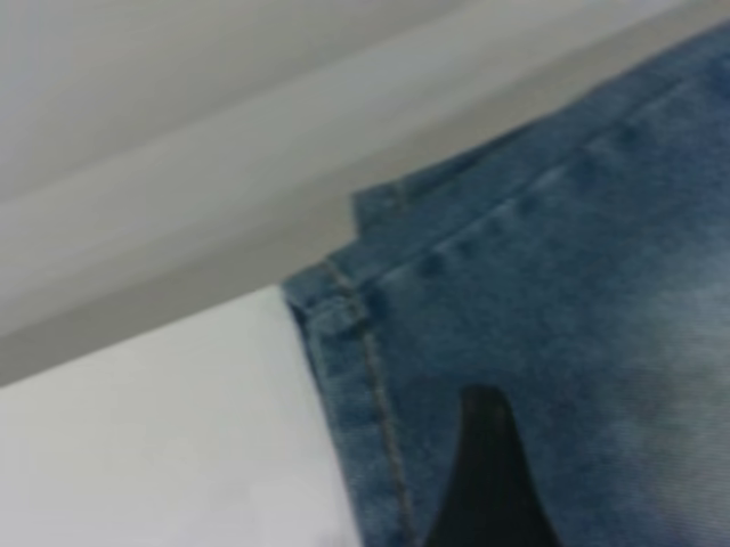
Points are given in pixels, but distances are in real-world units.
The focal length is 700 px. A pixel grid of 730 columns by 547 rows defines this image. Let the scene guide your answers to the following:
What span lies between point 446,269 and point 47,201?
0.157 meters

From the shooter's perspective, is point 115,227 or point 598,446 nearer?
point 598,446

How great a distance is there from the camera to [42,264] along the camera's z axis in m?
0.291

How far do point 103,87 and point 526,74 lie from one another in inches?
6.16

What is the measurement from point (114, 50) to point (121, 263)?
86mm

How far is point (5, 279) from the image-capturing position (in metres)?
0.293

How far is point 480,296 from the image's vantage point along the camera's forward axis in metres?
0.231

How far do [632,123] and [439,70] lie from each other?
0.247 ft

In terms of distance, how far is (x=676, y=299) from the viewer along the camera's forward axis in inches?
8.66

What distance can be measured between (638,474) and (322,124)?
0.168 meters

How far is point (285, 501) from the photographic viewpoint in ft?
0.767

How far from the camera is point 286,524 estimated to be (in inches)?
9.12

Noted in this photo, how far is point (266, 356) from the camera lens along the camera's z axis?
249 millimetres

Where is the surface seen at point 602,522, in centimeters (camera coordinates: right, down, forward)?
(6.8, 7.2, 20.9)

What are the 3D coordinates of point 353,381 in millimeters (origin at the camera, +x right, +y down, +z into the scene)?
(-7, 33, 233)

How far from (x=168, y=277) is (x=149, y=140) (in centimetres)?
5.3

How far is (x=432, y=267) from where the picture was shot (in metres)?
0.237

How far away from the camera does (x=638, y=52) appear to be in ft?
0.877

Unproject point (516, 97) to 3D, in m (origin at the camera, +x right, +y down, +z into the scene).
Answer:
(0.056, -0.072, 0.273)
